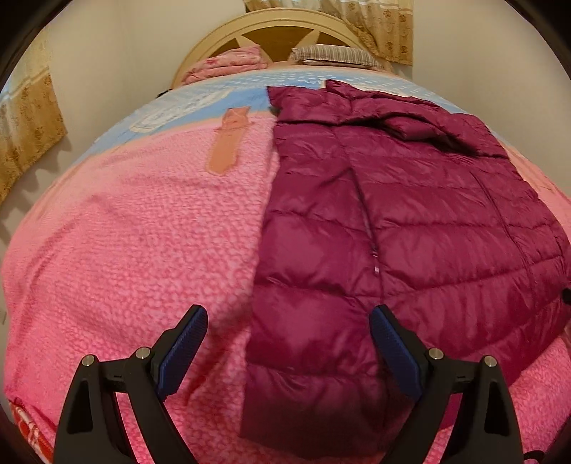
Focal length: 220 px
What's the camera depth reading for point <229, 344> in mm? 118 mm
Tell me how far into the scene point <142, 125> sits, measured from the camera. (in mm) 441 mm
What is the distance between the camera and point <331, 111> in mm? 246 mm
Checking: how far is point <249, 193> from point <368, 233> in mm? 107 mm
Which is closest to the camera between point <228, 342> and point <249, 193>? Point <228, 342>
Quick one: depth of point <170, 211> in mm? 181 mm
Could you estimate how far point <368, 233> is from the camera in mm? 136 mm
